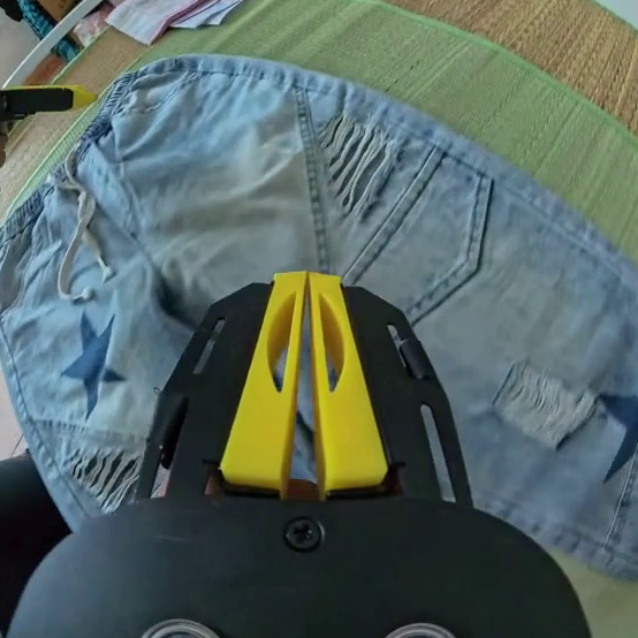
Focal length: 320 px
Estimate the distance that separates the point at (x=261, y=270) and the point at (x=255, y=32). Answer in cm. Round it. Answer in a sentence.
The segment joining the point at (x=261, y=270) and the point at (x=255, y=32) has a length of 44 centimeters.
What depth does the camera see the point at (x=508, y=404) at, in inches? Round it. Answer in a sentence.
The point at (x=508, y=404) is at a depth of 10 inches.
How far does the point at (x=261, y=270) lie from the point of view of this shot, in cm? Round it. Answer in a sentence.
In this image, the depth of the point at (x=261, y=270) is roughly 30 centimeters.
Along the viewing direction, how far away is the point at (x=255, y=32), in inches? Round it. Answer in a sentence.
From where the picture was taken, the point at (x=255, y=32) is about 16 inches away.
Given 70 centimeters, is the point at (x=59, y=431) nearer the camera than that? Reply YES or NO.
YES
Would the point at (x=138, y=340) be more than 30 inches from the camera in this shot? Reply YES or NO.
NO
